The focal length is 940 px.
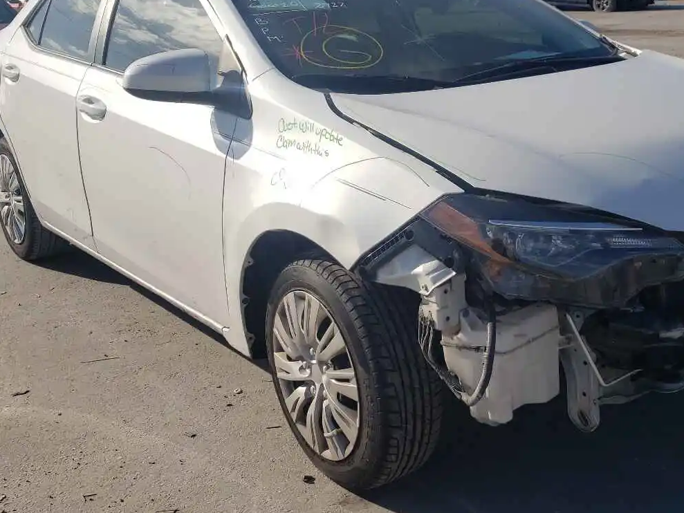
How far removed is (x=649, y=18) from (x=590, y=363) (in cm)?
2183

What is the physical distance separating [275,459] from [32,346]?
5.54 feet

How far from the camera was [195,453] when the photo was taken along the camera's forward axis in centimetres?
346

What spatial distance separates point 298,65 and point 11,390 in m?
1.91

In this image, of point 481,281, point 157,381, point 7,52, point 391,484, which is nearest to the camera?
point 481,281

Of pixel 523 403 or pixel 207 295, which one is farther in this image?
pixel 207 295

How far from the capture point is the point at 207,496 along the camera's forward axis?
3189 mm

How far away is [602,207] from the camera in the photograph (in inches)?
99.3

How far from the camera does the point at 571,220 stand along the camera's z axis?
8.22 ft

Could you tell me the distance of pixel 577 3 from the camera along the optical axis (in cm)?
2624

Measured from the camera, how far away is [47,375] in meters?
4.20

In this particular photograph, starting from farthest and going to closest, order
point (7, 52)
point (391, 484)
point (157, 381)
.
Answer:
point (7, 52) > point (157, 381) > point (391, 484)

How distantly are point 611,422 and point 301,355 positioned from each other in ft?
3.92

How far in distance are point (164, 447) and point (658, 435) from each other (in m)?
1.78

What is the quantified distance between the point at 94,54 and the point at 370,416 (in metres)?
2.35

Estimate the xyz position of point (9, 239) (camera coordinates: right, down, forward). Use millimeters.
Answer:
(-1974, -106, 5737)

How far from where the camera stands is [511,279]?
8.01ft

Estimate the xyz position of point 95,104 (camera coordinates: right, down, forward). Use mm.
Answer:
(-1060, -657, 4105)

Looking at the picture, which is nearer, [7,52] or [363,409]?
[363,409]

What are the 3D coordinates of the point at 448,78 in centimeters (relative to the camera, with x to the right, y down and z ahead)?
(39, -65, 336)

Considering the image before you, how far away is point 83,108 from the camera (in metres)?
4.21

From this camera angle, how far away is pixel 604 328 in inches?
99.5

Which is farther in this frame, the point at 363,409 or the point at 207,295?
the point at 207,295
